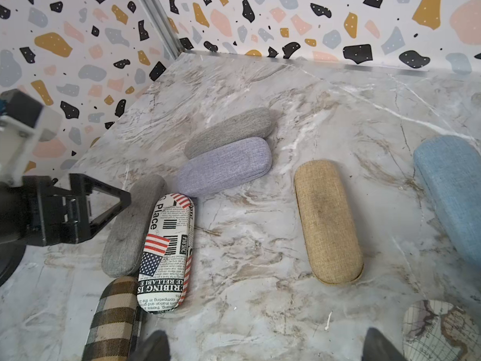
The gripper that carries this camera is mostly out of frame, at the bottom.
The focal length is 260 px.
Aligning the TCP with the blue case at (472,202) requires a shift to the right.
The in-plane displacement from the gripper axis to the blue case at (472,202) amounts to 20.9 centimetres right and 3.4 centimetres down.
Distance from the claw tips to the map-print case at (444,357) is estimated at 19.4 centimetres.
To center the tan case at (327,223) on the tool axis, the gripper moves 6.9 centimetres right and 7.0 centimetres down.
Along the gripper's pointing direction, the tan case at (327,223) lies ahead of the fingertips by 19.1 centimetres.
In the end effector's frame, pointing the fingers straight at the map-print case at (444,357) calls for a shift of 14.3 centimetres right and 11.2 centimetres down.
